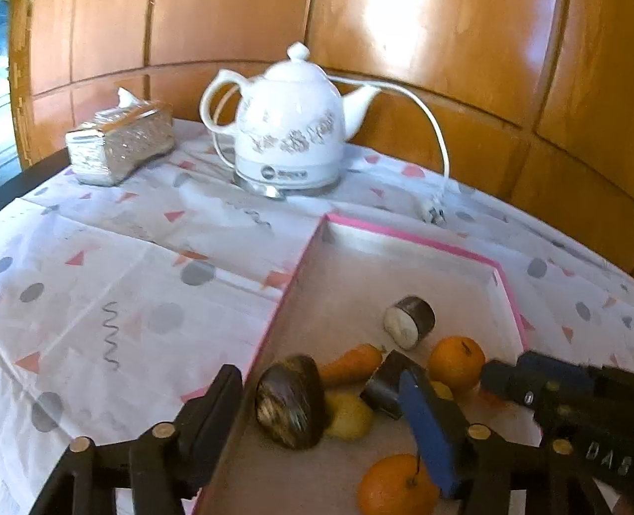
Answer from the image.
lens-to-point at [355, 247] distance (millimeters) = 298
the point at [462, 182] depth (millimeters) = 466
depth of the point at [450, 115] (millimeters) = 417
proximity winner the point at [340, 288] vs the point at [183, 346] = point at [183, 346]
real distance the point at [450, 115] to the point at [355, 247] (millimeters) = 305
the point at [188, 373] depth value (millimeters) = 172
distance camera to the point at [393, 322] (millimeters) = 209
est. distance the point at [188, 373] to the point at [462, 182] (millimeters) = 485
